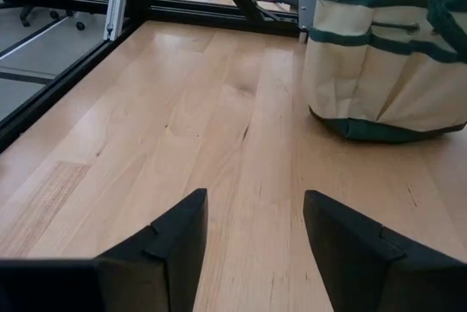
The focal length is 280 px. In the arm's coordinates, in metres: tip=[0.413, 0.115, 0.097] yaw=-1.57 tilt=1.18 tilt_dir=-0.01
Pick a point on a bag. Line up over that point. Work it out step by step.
Bag: at (390, 78)
Spot straight below the gripper: (243, 305)
Offset right in the picture ≈ 0.134 m
Offset up in the picture ≈ 0.168 m
Picture right, in the arm's axes = (cos(yaw), sin(yaw)) = (cos(-1.57), sin(-1.57)) = (0.001, -1.000)
Picture up, in the arm's axes = (-sin(yaw), cos(yaw)) = (1.000, 0.001)
Move = offset right × picture right + offset up × picture up = 0.134 × (0.001, -1.000) + 0.168 × (1.000, 0.001) = (0.168, -0.134) m
Target = tip + move = (0.413, 0.115) + (0.168, -0.134) = (0.581, -0.019) m
Distance to move = √(0.168² + (-0.134)²) = 0.215 m
Lined up already (within 0.02 m)? 0.215 ≥ 0.02, so no
